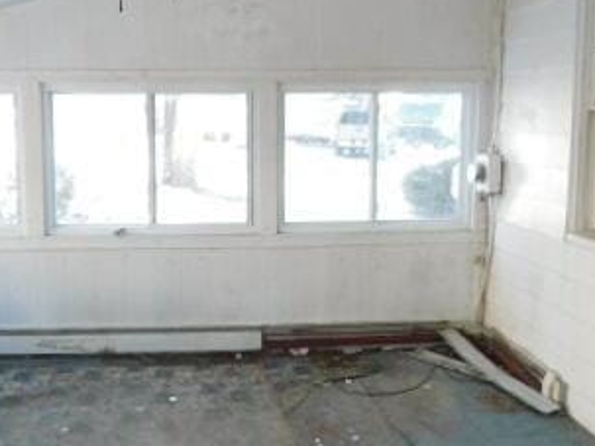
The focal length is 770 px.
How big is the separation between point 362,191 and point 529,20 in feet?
5.44

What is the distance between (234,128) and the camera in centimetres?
577

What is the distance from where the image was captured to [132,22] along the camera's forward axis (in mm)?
5466

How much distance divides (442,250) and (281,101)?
169 centimetres

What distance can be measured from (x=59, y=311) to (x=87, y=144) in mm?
1269

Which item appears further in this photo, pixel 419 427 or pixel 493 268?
pixel 493 268

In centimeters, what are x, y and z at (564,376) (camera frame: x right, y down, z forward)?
(159, 92, 483)

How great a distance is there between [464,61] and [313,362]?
2.49 meters

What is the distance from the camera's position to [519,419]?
15.3ft

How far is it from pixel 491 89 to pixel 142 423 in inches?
138

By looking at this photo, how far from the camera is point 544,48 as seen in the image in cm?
512

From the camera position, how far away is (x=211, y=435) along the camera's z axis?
4.28 metres

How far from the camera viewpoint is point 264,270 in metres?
5.84

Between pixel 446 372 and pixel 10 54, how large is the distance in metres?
3.81

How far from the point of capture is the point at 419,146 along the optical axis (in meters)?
6.04

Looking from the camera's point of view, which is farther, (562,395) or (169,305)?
(169,305)

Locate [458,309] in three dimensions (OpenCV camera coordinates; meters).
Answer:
(1.23, 0.67, 6.12)

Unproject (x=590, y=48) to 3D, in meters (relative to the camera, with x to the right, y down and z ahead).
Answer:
(1.67, -1.01, 4.65)

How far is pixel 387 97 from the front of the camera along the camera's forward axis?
5.92m

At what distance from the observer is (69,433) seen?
423 cm
